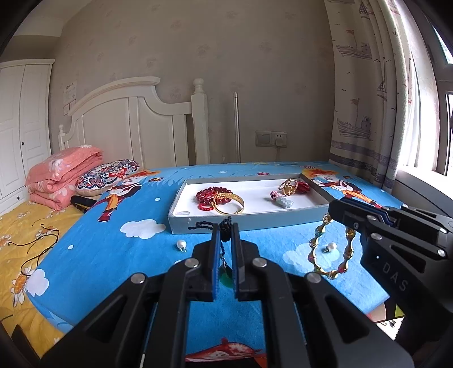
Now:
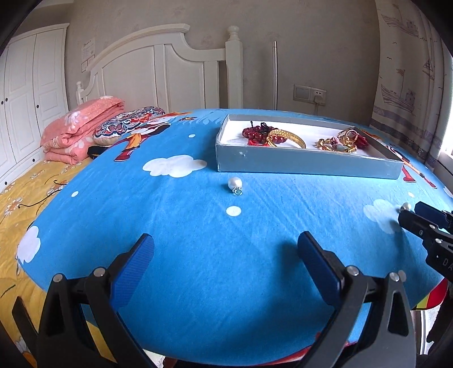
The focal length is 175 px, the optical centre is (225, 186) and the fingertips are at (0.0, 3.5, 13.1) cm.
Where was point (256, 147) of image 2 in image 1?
[200, 213]
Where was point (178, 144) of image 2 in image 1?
[147, 208]
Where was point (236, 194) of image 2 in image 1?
[182, 252]
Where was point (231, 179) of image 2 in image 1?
[178, 242]
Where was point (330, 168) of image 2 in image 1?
[260, 224]
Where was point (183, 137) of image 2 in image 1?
[150, 200]
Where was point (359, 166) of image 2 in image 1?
[289, 218]
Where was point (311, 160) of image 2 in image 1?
[243, 221]
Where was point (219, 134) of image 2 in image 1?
[173, 205]
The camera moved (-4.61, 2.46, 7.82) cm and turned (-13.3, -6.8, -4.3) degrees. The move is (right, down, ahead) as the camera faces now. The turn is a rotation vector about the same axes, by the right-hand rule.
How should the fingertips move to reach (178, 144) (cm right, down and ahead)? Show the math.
Same point in image 1: (147, 208)
Lens distortion: too large to triangulate
Estimated depth ~ 28.5 cm
Right of the camera ~ -8.0 cm
Down from the camera ~ -7.1 cm
Offset = (right, down, depth) - fingertips = (-8.0, -7.1, 28.5) - (0.0, 3.5, 13.1) = (-8.0, -10.6, 15.4) cm
If I closed now, would that point be between the fingertips? no
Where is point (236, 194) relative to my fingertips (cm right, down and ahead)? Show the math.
Same point in image 1: (182, 252)
Lens distortion: too large to triangulate
Estimated depth ~ 16.7 cm
Right of the camera = (x - centre x) * depth / focal length = (236 - 225) * 16.7 / 175 = 1.0 cm
Down from the camera = (y - centre y) * depth / focal length = (194 - 186) * 16.7 / 175 = 0.8 cm
Offset = (right, down, depth) - fingertips = (1.0, 0.8, 16.7) - (0.0, 3.5, 13.1) = (1.0, -2.7, 3.6) cm
If I closed now, would that point be between the fingertips? no
